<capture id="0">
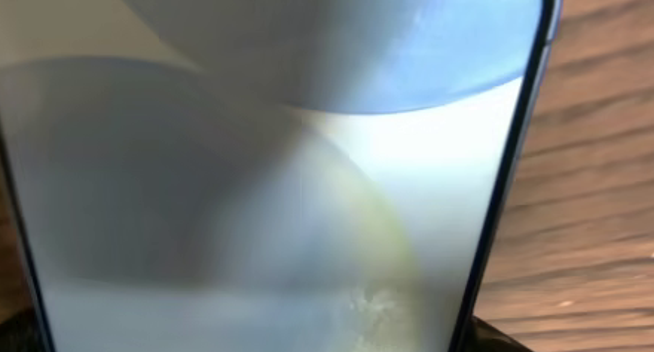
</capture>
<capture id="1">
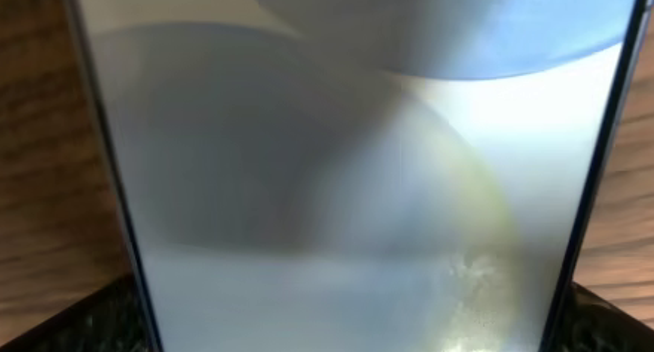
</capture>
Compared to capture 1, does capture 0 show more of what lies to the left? no
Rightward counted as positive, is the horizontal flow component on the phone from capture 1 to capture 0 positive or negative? negative
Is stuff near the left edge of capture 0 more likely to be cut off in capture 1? no
